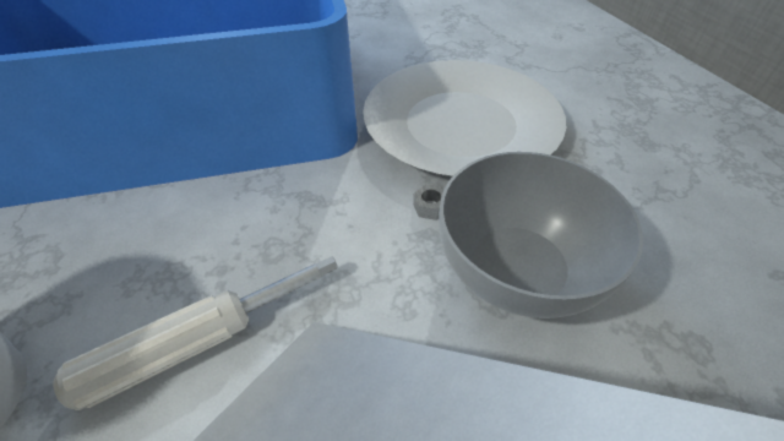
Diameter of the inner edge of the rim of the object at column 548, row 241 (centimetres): 9.0
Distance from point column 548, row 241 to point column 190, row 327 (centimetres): 18.9
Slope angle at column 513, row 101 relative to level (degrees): 27
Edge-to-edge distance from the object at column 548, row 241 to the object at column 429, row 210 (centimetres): 1.6
